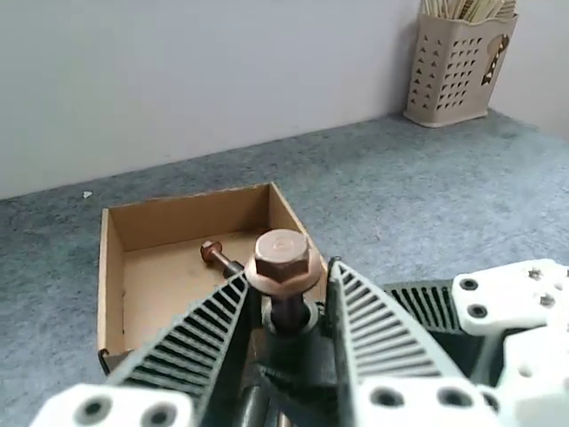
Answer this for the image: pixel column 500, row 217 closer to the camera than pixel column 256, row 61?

yes

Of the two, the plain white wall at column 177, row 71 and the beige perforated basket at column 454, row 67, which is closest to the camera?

Looks like the plain white wall.

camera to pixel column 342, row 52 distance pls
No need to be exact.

57 cm, roughly.

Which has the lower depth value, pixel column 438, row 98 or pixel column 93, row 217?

Going with pixel column 93, row 217.

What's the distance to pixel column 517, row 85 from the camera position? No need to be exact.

It's roughly 81 cm from the lens.

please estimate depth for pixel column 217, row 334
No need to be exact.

I'd say 9 cm.

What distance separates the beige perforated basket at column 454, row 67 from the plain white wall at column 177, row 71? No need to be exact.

About 40 cm apart.

